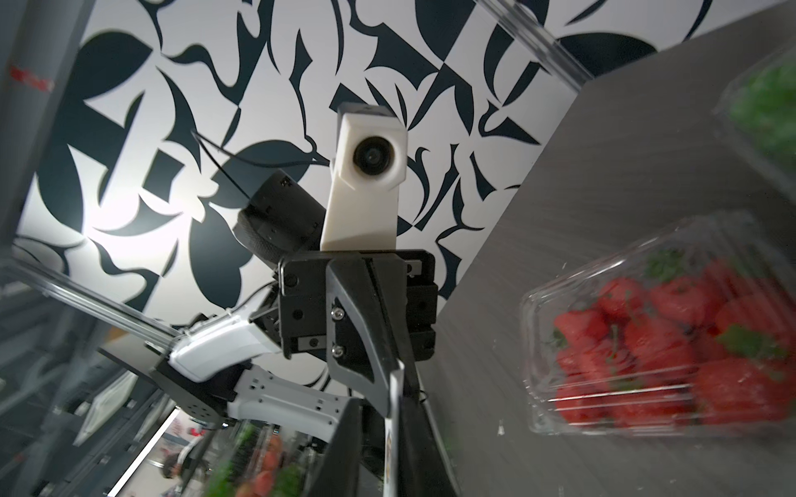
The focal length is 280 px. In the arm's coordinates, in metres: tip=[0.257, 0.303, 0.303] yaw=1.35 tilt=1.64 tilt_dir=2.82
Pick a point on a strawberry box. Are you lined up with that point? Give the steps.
Strawberry box: at (659, 335)
Where the gripper would land if it went straight down: (385, 410)
Offset right in the image ~ 0.077 m
Offset up in the image ~ 0.124 m
Image right, in the arm's axes = (cos(yaw), sin(yaw)) = (cos(1.35), sin(1.35)) = (0.219, 0.976)
Image up, in the arm's axes = (-sin(yaw), cos(yaw)) = (-0.976, 0.219)
Move = offset right * image right + offset up * image up = 0.077 * (0.219, 0.976) + 0.124 * (-0.976, 0.219) = (-0.104, 0.102) m
New position = tip + move = (0.257, 0.303) + (-0.104, 0.102) = (0.153, 0.405) m
Distance to move = sqrt((-0.104)**2 + 0.102**2) = 0.146 m
Lined up (within 0.02 m)? 0.146 >= 0.02, so no
